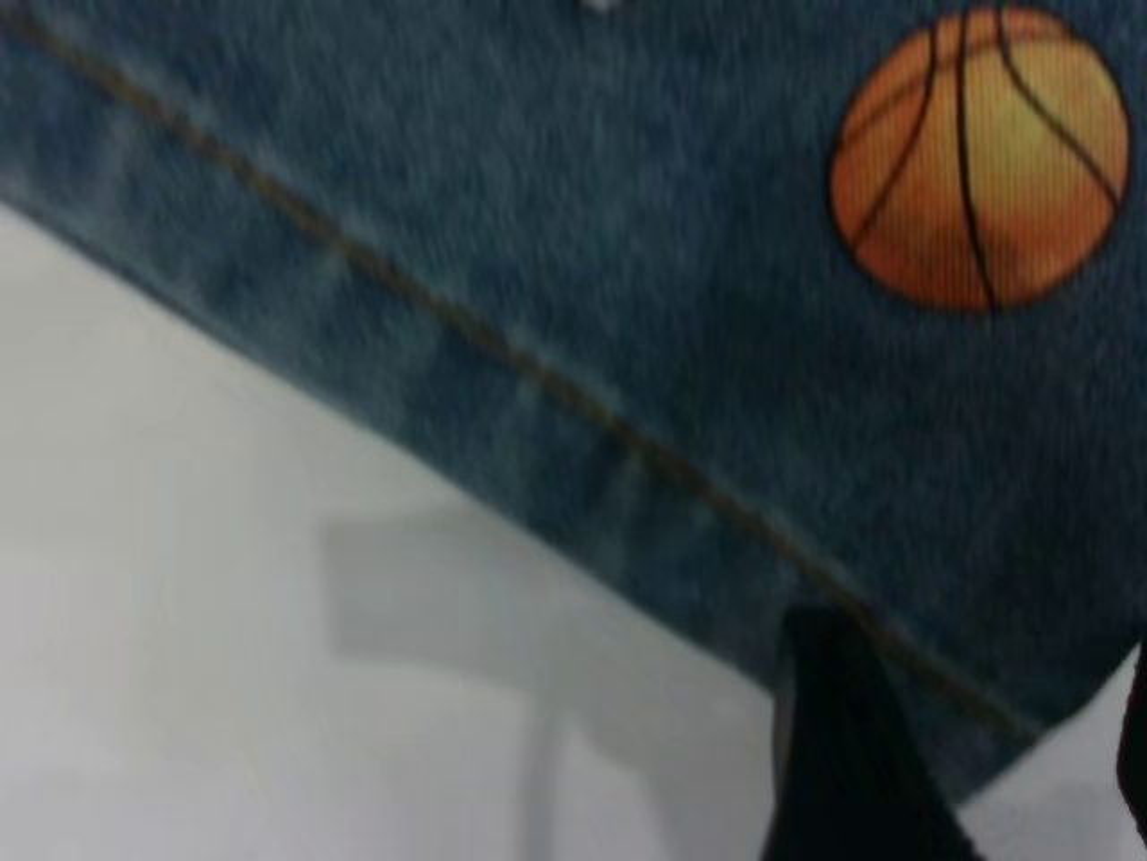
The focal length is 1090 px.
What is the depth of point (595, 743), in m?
0.150
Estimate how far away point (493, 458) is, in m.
0.126
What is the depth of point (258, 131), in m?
0.112
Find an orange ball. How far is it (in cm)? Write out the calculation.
Position in the image: (981, 155)
Endpoints: (883, 63), (1084, 263)
Size in the image = sqrt((1084 - 883)**2 + (263 - 63)**2) = 284 px
True size ~ 2.9 cm
Distance from the camera = focal length * true size / size in the image = 1090 * 2.9 / 284 = 11.1 cm
